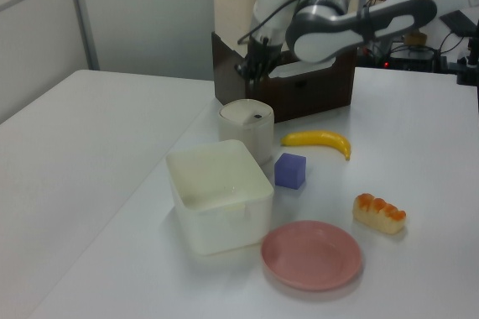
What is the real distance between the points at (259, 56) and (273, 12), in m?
0.13
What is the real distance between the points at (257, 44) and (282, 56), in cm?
11.8
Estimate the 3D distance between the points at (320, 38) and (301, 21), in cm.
4.7
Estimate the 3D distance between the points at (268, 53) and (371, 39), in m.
0.25
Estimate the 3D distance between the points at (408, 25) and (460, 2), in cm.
8.8
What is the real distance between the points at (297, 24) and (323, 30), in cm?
4.9
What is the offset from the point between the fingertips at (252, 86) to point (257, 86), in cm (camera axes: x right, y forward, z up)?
0.9, -1.3, -0.3
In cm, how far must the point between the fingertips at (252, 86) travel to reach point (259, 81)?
3.1
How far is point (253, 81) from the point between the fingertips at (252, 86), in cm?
3.6
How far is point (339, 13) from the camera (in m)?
0.94
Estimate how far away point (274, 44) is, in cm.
106.9
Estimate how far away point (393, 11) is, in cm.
85.9
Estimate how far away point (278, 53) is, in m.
1.11
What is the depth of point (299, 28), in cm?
92.5
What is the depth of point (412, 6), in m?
0.85
